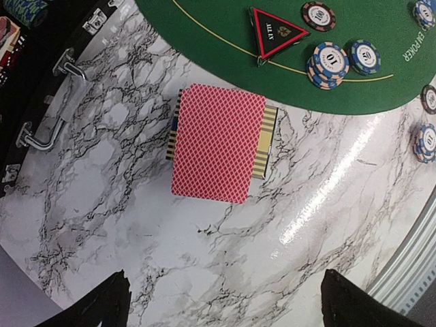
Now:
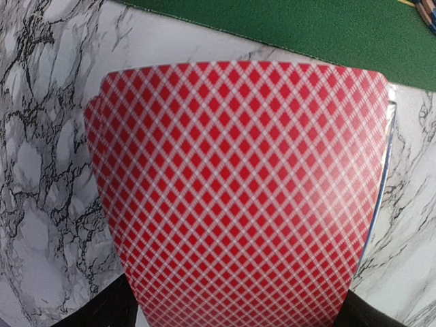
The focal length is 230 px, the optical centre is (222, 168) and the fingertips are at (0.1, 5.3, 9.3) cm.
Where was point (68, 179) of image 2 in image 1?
[142, 124]
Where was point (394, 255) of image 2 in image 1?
[294, 190]
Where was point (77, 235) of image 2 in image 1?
[134, 154]
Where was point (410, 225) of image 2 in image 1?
[302, 173]
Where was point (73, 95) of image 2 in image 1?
[158, 89]
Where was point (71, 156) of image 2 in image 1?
[148, 114]
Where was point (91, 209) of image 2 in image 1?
[150, 140]
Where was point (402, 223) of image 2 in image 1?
[296, 171]
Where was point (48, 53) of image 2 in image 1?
[147, 67]
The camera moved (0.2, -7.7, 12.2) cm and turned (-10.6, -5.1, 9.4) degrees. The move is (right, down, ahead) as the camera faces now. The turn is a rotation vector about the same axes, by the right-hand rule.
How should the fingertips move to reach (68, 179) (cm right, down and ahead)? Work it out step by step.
Match in image 1: (142, 124)
Lens distortion: too large to triangulate
Estimated depth ~ 9.1 cm
Right of the camera ~ -7.2 cm
Down from the camera ~ 0.5 cm
Offset = (right, down, depth) - fingertips = (-7.2, 0.5, 9.1) - (0.1, 5.3, 9.3) = (-7.3, -4.8, -0.2) cm
If I closed now, would that point be between the fingertips? no
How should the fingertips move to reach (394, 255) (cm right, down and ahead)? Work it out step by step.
Match in image 1: (294, 190)
Lens distortion: too large to triangulate
Estimated depth ~ 9.0 cm
Right of the camera ~ 8.9 cm
Down from the camera ~ 4.5 cm
Offset = (right, down, depth) - fingertips = (8.9, 4.5, 9.0) - (0.1, 5.3, 9.3) = (8.8, -0.8, -0.3) cm
If I closed now, would that point be between the fingertips? no
